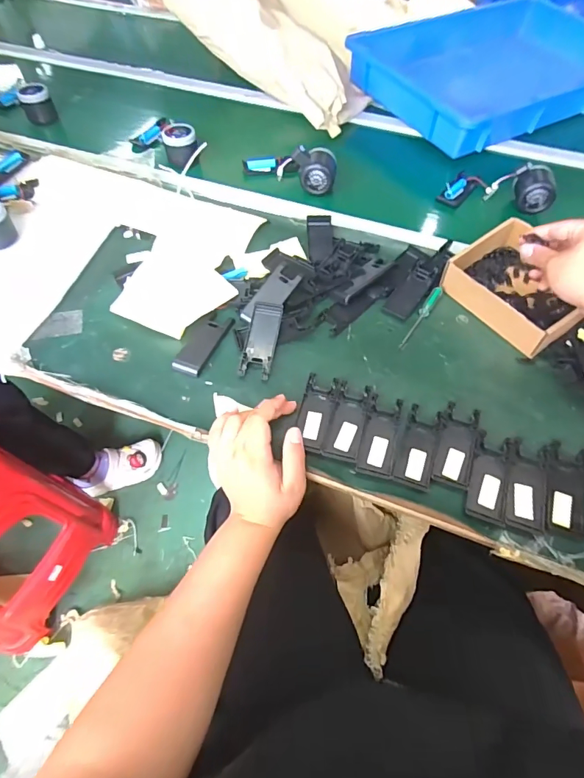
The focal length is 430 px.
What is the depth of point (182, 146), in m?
0.746
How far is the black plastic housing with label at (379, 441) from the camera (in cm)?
49.0
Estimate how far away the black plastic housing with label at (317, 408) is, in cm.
50.9
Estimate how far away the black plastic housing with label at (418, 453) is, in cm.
48.1
